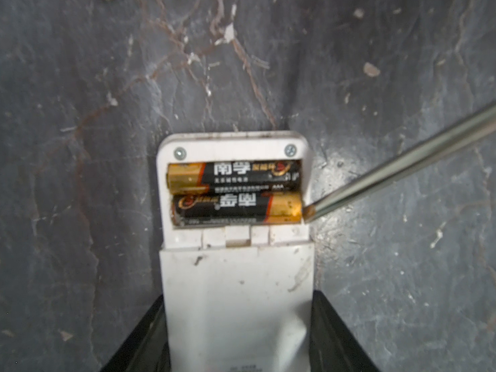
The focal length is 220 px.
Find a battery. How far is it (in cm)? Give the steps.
Location: (205, 178)
Edges: (167, 179), (300, 175)
Size in pixels = sqrt((300 - 167)^2 + (179 - 175)^2) = 133 px
Physical size: about 4.4 cm
Depth = focal length * physical size / size in pixels = 220 * 4.4 / 133 = 7.3 cm
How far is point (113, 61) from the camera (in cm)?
8.0
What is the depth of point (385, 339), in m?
0.108
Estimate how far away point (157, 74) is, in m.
0.082
